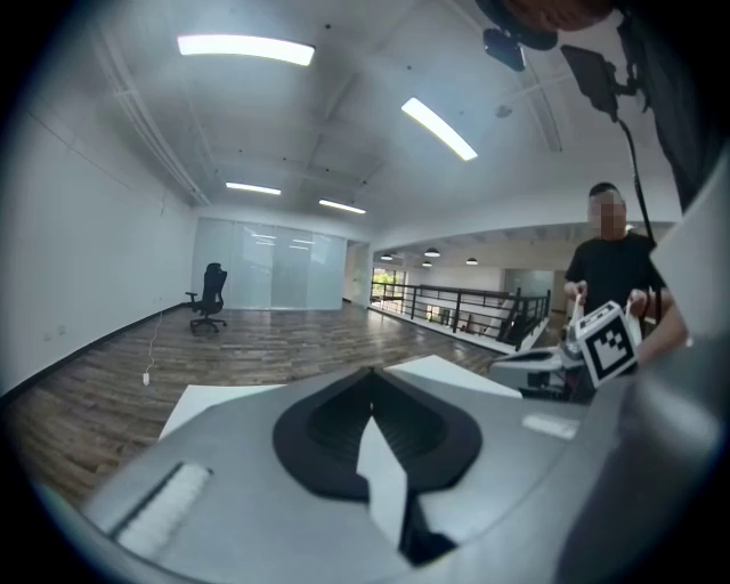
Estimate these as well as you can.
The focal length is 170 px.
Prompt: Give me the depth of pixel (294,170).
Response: approximately 3.24 m

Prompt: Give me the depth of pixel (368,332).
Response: approximately 3.17 m

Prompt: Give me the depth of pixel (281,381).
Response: approximately 1.42 m

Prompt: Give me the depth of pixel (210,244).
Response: approximately 3.22 m

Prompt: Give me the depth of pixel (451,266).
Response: approximately 4.95 m

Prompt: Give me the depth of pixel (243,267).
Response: approximately 3.67 m

